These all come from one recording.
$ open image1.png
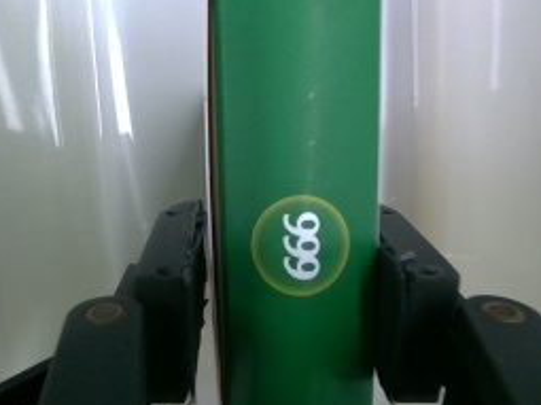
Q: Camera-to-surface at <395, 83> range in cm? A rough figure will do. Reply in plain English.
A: The distance between the camera and the surface at <395, 83> comes out to 22 cm.
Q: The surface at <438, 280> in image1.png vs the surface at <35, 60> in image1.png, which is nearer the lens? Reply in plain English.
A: In the depth comparison of the surface at <438, 280> in image1.png and the surface at <35, 60> in image1.png, the closer one is the surface at <438, 280> in image1.png.
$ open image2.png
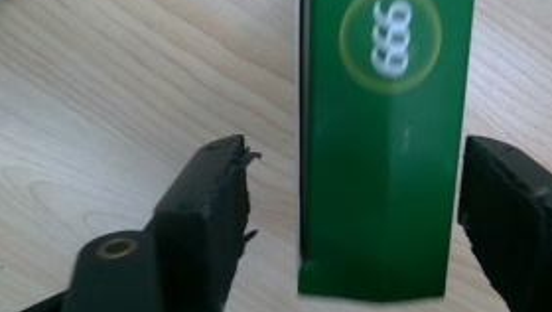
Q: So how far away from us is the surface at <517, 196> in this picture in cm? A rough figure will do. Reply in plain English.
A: From where the picture was taken, the surface at <517, 196> is about 7 cm away.
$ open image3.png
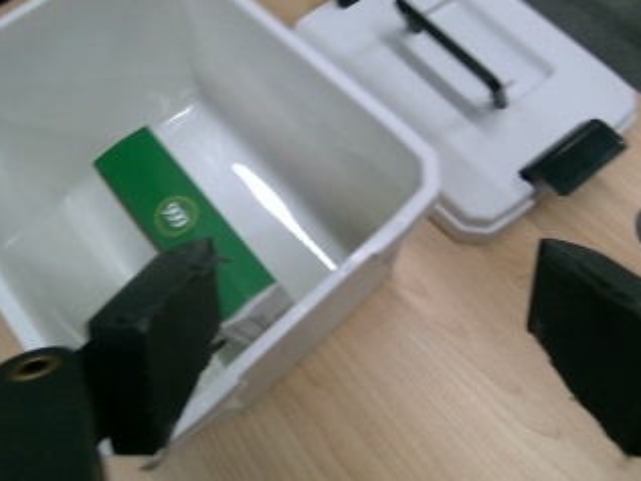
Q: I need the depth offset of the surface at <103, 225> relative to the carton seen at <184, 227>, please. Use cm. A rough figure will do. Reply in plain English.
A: The surface at <103, 225> is more remote from the camera than the carton seen at <184, 227> by 16 cm.
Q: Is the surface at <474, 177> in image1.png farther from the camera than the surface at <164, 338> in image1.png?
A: Yes
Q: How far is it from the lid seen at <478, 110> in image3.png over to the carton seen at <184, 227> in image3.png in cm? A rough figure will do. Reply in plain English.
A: The real-world distance between the lid seen at <478, 110> in image3.png and the carton seen at <184, 227> in image3.png is approximately 24 cm.
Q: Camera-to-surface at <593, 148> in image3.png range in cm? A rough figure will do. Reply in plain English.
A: Looking through the camera, the surface at <593, 148> in image3.png is about 28 cm away.
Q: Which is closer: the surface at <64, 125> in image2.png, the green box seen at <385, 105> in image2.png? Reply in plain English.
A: Of the two, the surface at <64, 125> in image2.png and the green box seen at <385, 105> in image2.png, the one nearest the camera is the green box seen at <385, 105> in image2.png.
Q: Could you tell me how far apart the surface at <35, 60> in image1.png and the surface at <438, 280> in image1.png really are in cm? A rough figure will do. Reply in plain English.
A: Going straight from the surface at <35, 60> in image1.png to the surface at <438, 280> in image1.png covers 20 cm.
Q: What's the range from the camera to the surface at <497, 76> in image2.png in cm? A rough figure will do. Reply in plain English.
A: The camera sees the surface at <497, 76> in image2.png at a depth of 20 cm.
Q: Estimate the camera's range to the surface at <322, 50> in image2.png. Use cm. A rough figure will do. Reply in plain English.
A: From where the picture was taken, the surface at <322, 50> in image2.png is about 8 cm away.
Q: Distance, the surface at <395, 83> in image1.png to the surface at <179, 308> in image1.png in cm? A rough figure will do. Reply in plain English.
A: The distance from the surface at <395, 83> in image1.png to the surface at <179, 308> in image1.png is 18 cm.
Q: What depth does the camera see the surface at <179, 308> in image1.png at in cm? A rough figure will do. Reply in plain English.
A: The camera depth at the surface at <179, 308> in image1.png is 7 cm.
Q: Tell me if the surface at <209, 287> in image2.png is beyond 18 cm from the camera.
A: No
